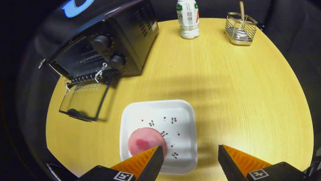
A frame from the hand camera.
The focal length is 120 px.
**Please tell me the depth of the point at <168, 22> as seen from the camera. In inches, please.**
18.9 in

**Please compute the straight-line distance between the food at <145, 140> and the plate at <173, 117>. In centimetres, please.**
8.0 cm

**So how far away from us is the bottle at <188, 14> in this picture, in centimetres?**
26.9 cm

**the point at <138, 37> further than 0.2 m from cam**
yes

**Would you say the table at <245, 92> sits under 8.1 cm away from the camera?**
no

